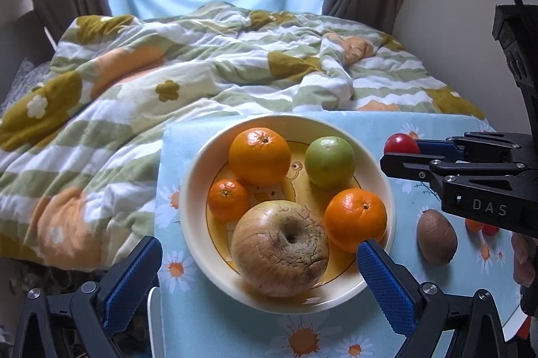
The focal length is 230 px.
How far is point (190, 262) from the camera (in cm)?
19.1
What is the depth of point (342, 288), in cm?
15.9
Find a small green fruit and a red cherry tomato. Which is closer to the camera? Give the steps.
Small green fruit: at (329, 162), depth ≈ 20.0 cm
Red cherry tomato: at (400, 142), depth ≈ 15.3 cm
Compare the depths: 15.3 < 20.0
Answer: red cherry tomato
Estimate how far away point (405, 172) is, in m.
0.14
